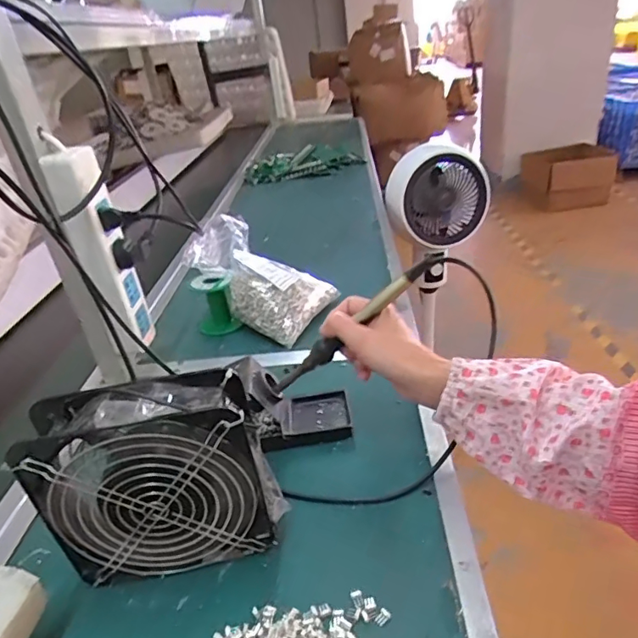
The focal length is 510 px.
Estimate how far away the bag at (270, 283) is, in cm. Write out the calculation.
Edge pixels: (193, 236), (311, 322)
Actual size across the view: about 20.5 cm
Size in pixels = sqrt((311 - 193)^2 + (322 - 236)^2) = 146 px
Depth = focal length * actual size / size in pixels = 510 * 20.5 / 146 = 71.6 cm
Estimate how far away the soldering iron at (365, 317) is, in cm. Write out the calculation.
Edge pixels: (275, 393), (433, 254)
Actual size across the view: about 18.8 cm
Size in pixels = sqrt((433 - 275)^2 + (393 - 254)^2) = 210 px
Depth = focal length * actual size / size in pixels = 510 * 18.8 / 210 = 45.7 cm
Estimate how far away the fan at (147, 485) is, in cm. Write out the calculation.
Edge pixels: (5, 460), (273, 406)
Actual size across the view: about 20.5 cm
Size in pixels = sqrt((273 - 5)^2 + (460 - 406)^2) = 273 px
Depth = focal length * actual size / size in pixels = 510 * 20.5 / 273 = 38.3 cm
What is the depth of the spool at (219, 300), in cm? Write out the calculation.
Edge pixels: (208, 272), (223, 335)
Actual size across the view: about 9.1 cm
Size in pixels = sqrt((223 - 208)^2 + (335 - 272)^2) = 65 px
Depth = focal length * actual size / size in pixels = 510 * 9.1 / 65 = 71.4 cm
